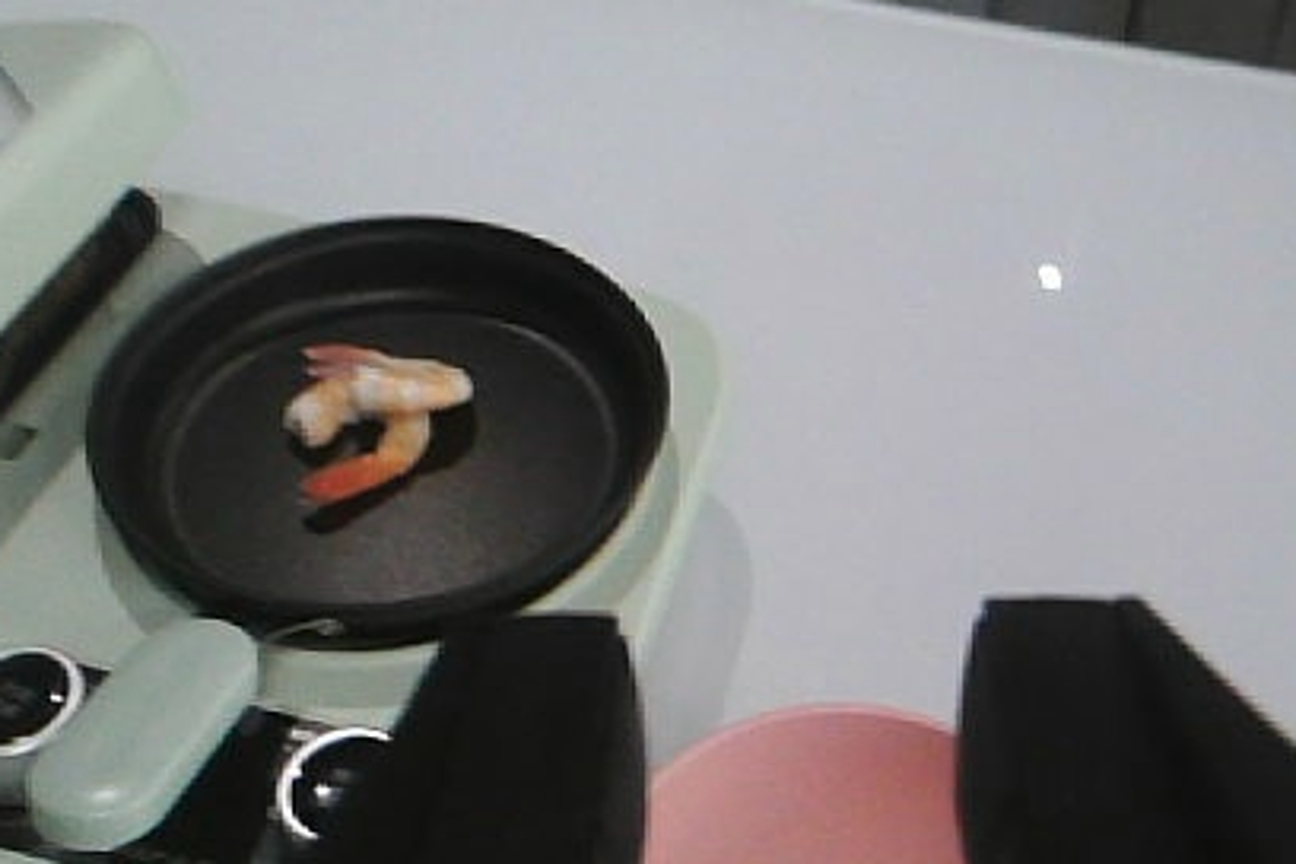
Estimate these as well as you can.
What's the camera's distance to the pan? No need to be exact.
470 mm
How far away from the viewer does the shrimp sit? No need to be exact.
469 mm
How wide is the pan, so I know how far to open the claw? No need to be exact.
161 mm
